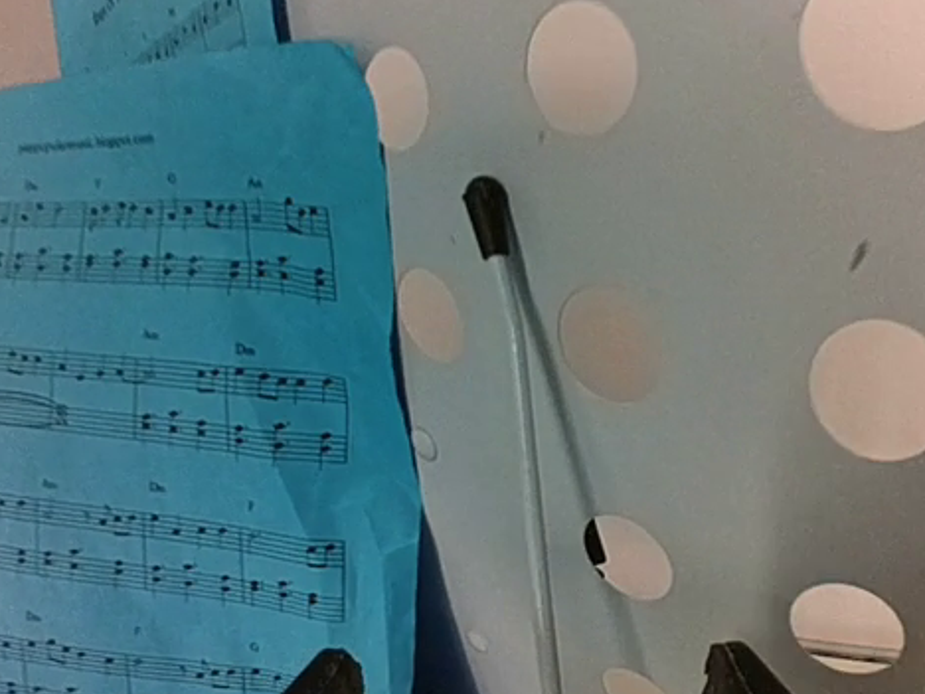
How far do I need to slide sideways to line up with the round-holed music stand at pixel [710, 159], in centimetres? 2.3 right
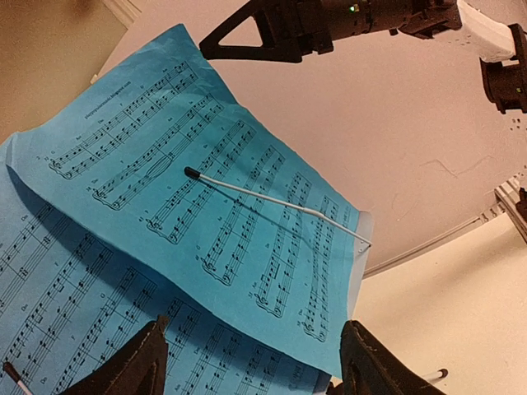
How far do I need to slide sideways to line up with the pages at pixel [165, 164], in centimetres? 7.2 left
